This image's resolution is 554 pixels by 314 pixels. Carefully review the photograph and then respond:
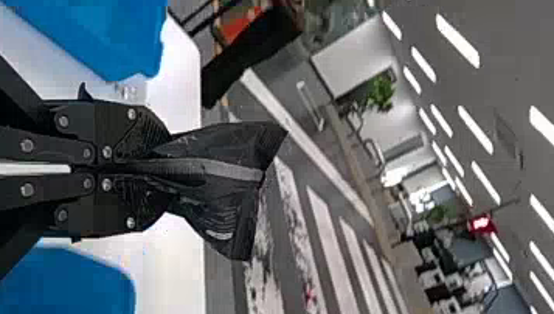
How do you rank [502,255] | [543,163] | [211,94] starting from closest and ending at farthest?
[211,94], [543,163], [502,255]

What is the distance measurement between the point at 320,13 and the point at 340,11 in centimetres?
13.3

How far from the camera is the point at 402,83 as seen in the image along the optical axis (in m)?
6.495

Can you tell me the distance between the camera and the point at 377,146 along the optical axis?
6.606 m

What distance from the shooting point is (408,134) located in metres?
6.403

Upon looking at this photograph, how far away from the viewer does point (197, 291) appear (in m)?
0.465

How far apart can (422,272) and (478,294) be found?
0.915 metres

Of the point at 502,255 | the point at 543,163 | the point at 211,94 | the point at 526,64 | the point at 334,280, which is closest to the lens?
the point at 211,94

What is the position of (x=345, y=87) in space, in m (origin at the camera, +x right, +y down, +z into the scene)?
(1.374, -1.389, 6.829)

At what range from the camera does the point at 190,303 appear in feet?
1.448

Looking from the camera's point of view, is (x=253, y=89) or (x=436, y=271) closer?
(x=253, y=89)

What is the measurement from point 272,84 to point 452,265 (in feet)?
14.499

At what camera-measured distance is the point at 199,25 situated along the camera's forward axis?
176.9 centimetres

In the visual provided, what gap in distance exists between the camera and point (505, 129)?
445.7 centimetres

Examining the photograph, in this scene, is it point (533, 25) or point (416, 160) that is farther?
point (416, 160)

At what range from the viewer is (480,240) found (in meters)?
5.728

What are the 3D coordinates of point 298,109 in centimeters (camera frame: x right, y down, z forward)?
(34.3, -74.7, 537.5)

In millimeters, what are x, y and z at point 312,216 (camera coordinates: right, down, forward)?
(380, 641, 3588)

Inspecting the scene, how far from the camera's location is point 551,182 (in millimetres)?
3958

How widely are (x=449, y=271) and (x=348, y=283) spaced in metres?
3.333

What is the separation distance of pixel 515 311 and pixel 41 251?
690.3 cm

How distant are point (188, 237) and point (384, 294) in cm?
465.8
